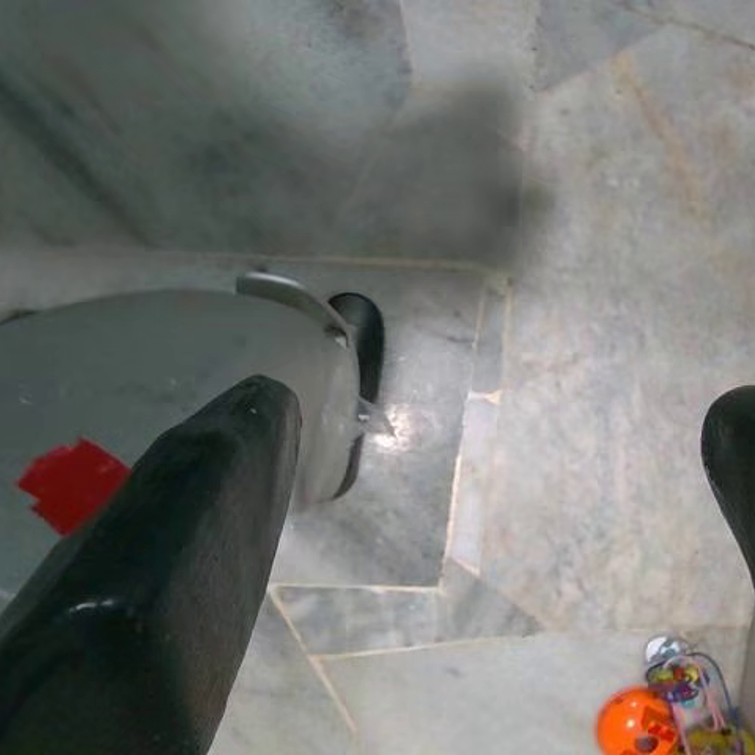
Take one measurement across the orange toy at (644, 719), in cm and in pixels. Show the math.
Real size ≈ 7.6 cm
Opposite edges: (596, 719), (672, 719)
Size in the image = 672 − 596 = 76 px
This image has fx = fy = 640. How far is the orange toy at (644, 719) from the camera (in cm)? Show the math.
Depth = focal length × real size / size in the image = 640 × 7.6 / 76 = 64.0 cm
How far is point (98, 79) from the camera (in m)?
0.583
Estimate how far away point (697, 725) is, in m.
0.660
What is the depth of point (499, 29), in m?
0.594
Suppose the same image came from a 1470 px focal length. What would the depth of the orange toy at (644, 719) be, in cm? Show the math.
Depth = focal length × real size / size in the image = 1470 × 7.6 / 76 = 147.0 cm
